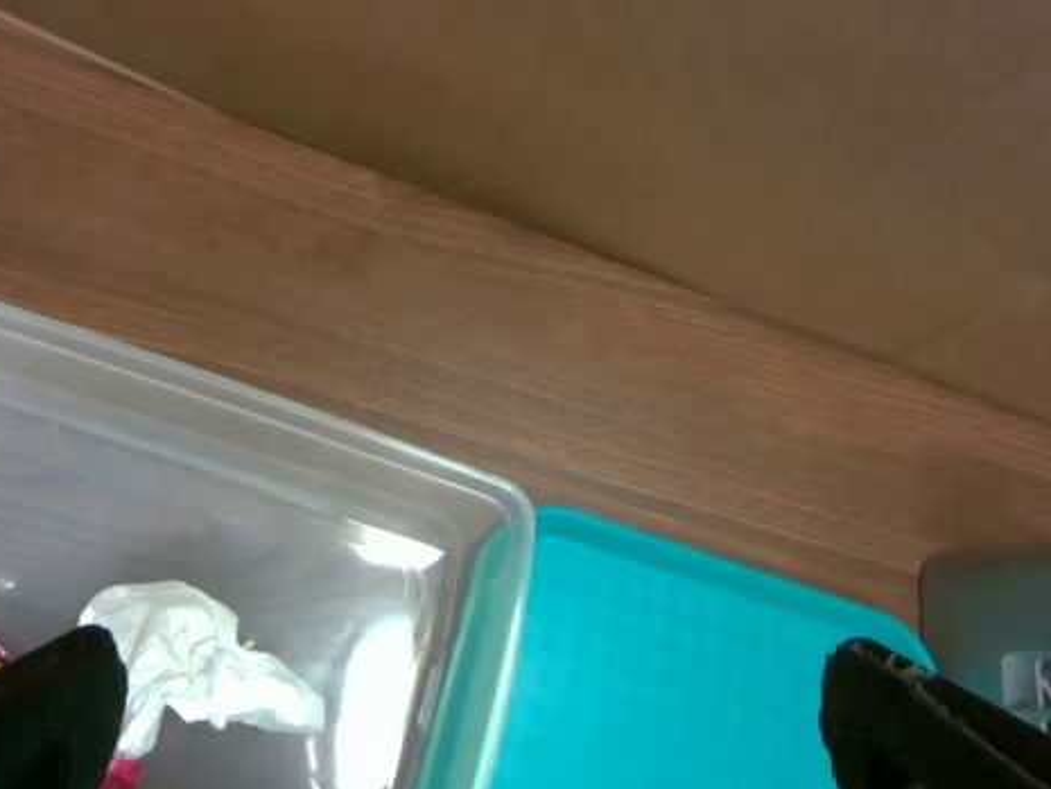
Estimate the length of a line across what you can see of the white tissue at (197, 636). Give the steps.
Real size ≈ 5.9 cm
Edges: (191, 587), (210, 724)
Apparent size = sqrt((210 - 191)^2 + (724 - 587)^2) = 138 px
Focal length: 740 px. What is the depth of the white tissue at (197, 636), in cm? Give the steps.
Distance from the camera = focal length * real size / apparent size = 740 * 5.9 / 138 = 31.6 cm
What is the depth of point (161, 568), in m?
0.365
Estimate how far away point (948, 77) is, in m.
0.343
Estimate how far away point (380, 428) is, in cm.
43.0
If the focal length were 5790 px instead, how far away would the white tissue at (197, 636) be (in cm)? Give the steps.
Distance from the camera = focal length * real size / apparent size = 5790 * 5.9 / 138 = 247.5 cm
